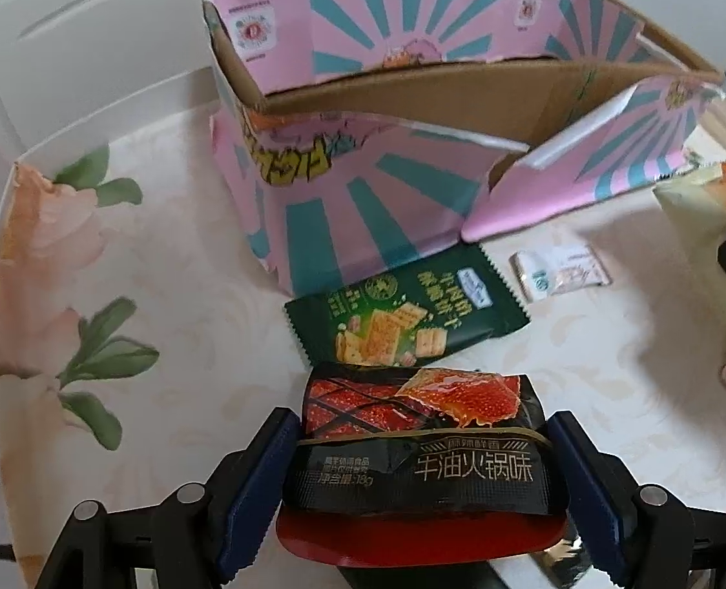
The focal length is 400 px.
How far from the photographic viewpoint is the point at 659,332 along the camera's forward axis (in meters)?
0.18

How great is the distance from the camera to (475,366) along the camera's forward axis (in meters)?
0.18

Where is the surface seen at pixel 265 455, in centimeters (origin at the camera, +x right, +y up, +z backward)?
(-2.5, -3.9, -9.1)

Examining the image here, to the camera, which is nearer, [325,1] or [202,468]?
[202,468]

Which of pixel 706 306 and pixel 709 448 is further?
pixel 706 306

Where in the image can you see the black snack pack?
(420, 434)

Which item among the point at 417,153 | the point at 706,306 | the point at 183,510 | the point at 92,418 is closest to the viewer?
the point at 183,510

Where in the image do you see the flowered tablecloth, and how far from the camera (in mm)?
(123, 471), 148 mm

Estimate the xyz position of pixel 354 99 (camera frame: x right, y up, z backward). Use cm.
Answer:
(-0.4, 5.7, -10.7)

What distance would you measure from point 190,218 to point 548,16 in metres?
0.35

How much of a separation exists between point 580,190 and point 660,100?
8.1 cm

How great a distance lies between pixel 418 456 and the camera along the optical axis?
97 millimetres

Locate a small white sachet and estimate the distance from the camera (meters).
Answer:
[559, 272], 0.202 meters

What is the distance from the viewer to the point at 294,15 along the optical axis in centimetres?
21.7

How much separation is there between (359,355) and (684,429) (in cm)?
18.1

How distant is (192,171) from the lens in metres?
0.24

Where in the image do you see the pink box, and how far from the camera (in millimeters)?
(360, 200), 147 millimeters

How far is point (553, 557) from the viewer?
0.12 meters

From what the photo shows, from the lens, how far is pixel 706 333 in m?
0.18

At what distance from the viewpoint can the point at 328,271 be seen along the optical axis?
0.592 feet

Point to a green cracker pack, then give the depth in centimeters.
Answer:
[407,315], 18.1 centimeters

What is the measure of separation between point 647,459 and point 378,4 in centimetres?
33.2
